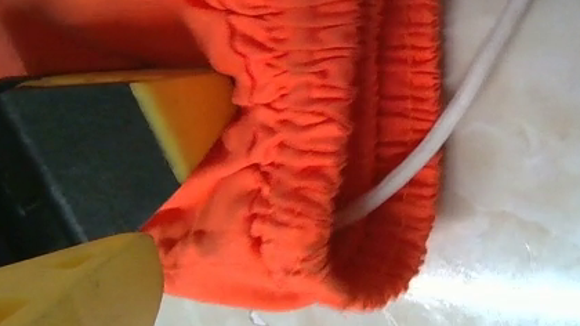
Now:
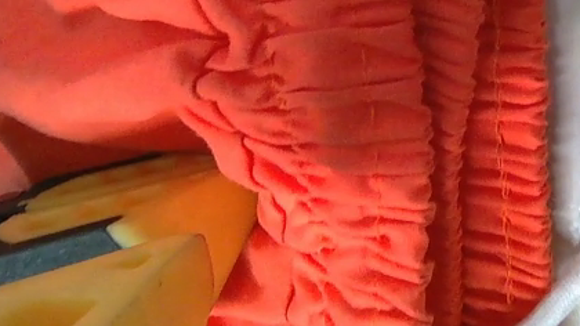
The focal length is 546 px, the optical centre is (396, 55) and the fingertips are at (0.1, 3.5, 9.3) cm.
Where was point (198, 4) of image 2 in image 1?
out of view
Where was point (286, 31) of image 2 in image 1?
out of view
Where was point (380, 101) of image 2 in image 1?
out of view
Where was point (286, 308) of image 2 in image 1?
[248, 151]
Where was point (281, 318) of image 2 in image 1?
[243, 162]
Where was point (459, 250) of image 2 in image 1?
[375, 103]
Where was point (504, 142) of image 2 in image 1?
[410, 21]
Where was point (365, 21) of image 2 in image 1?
out of view
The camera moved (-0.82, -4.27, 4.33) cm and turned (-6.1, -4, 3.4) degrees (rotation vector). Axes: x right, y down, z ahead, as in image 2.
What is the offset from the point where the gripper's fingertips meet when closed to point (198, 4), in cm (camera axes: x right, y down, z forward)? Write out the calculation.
Match in image 1: out of view, so can't triangulate
Depth ≈ 10.0 cm
Right of the camera = (x − centre x) × depth ÷ focal length = (198 − 396) × 10.0 ÷ 546 = -3.6 cm
Down from the camera = (y − centre y) × depth ÷ focal length = (4 − 55) × 10.0 ÷ 546 = -0.9 cm
Offset = (right, down, depth) − fingertips = (-3.6, -0.9, 10.0) − (0.1, 3.5, 9.3) = (-3.7, -4.4, 0.7) cm
Is that point where the fingertips would close? no
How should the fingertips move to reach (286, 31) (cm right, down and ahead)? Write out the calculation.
Match in image 1: out of view, so can't triangulate
Depth ≈ 9.3 cm
Right of the camera = (x − centre x) × depth ÷ focal length = (286 − 396) × 9.3 ÷ 546 = -1.9 cm
Down from the camera = (y − centre y) × depth ÷ focal length = (31 − 55) × 9.3 ÷ 546 = -0.4 cm
Offset = (right, down, depth) − fingertips = (-1.9, -0.4, 9.3) − (0.1, 3.5, 9.3) = (-2.0, -3.9, 0.0) cm
Is that point where the fingertips would close? no
